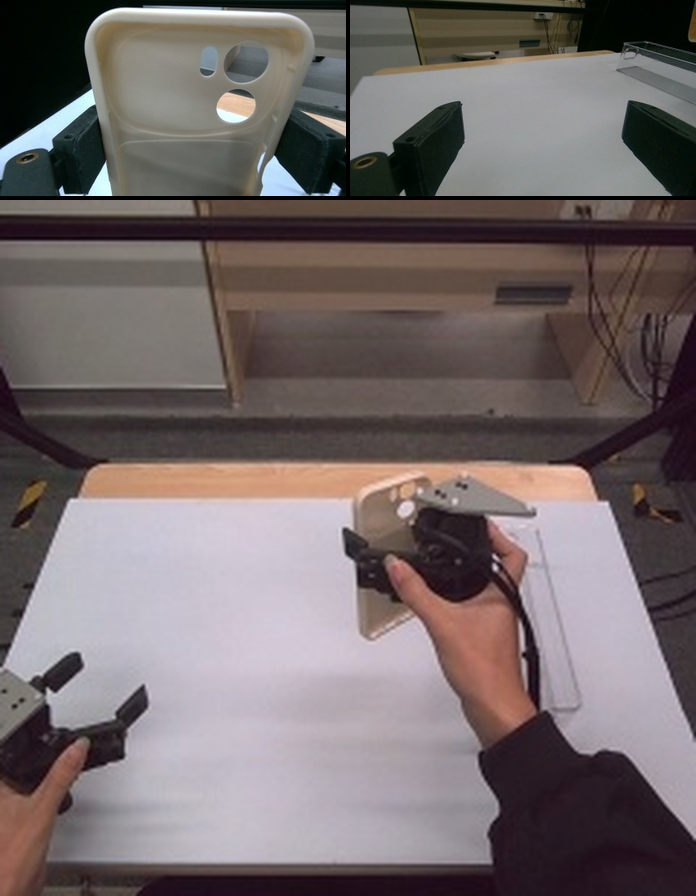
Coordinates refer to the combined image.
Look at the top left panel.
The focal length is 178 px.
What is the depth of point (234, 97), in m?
0.486
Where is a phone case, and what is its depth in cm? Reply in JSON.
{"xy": [195, 122], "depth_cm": 8.2}
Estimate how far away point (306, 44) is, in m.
0.061
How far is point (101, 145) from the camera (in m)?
0.082
